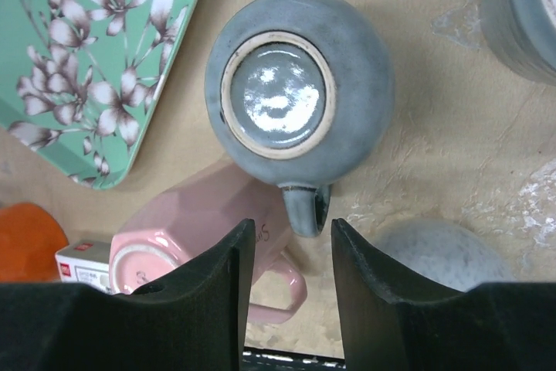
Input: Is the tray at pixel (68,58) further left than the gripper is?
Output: Yes
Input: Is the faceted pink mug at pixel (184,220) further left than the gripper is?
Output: Yes
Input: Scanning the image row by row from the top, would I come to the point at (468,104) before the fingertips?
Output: Yes
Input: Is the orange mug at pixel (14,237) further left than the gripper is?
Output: Yes
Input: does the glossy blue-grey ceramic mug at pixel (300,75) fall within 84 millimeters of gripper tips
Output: Yes
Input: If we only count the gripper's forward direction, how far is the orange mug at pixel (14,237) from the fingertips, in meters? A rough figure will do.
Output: 0.07 meters
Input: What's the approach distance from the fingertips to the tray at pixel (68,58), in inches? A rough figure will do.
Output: 7 inches
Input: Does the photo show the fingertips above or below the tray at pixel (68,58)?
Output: Below
